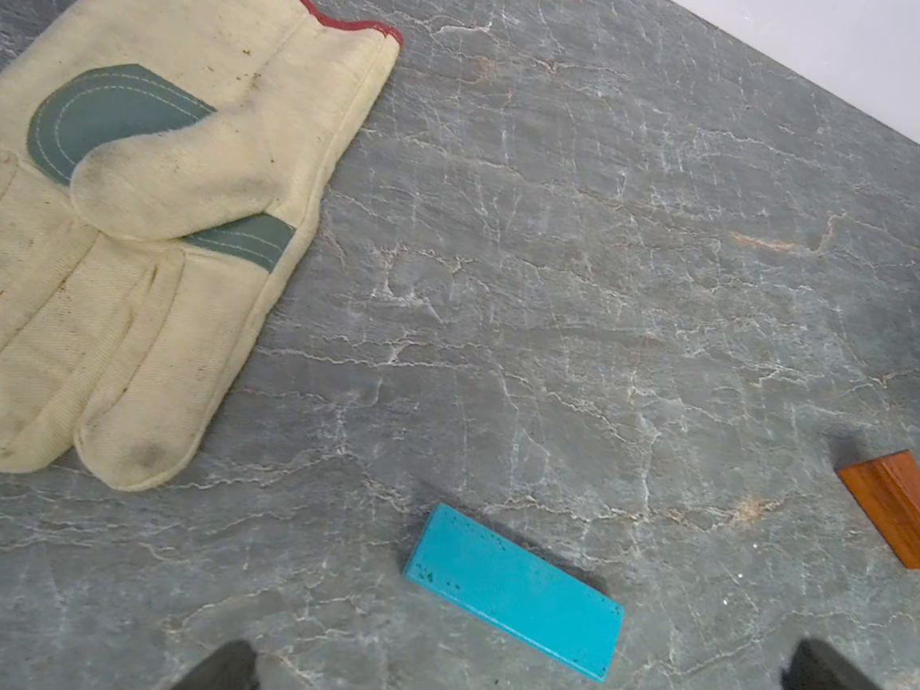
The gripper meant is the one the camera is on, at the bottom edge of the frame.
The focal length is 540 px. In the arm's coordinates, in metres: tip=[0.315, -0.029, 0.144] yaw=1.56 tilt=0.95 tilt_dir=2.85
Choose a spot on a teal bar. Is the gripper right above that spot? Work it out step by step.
Teal bar: pixel (470, 564)
Where the gripper would land: (389, 649)
Offset right in the picture ≈ 0.027 m
Offset up in the picture ≈ 0.029 m
Picture right, in the arm's axes = (cos(yaw), sin(yaw)) = (cos(1.56), sin(1.56)) = (0.011, 1.000)
Picture up, in the arm's axes = (-sin(yaw), cos(yaw)) = (-1.000, 0.011)
Move = offset right × picture right + offset up × picture up = 0.027 × (0.011, 1.000) + 0.029 × (-1.000, 0.011) = (-0.029, 0.027) m
Target = tip + move = (0.315, -0.029) + (-0.029, 0.027) = (0.286, -0.002) m
Distance to move = √((-0.029)² + 0.027²) = 0.040 m
Lined up (within 0.02 m)? 0.040 ≥ 0.02, so no
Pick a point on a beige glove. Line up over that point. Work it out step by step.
Beige glove: pixel (64, 317)
Where the gripper would land: (389, 649)
Offset right in the picture ≈ -0.129 m
Offset up in the picture ≈ 0.105 m
Picture right, in the arm's axes = (cos(yaw), sin(yaw)) = (cos(1.56), sin(1.56)) = (0.011, 1.000)
Picture up, in the arm's axes = (-sin(yaw), cos(yaw)) = (-1.000, 0.011)
Move = offset right × picture right + offset up × picture up = -0.129 × (0.011, 1.000) + 0.105 × (-1.000, 0.011) = (-0.106, -0.128) m
Target = tip + move = (0.315, -0.029) + (-0.106, -0.128) = (0.209, -0.157) m
Distance to move = √((-0.106)² + (-0.128)²) = 0.166 m
Lined up already (within 0.02 m)? 0.166 ≥ 0.02, so no
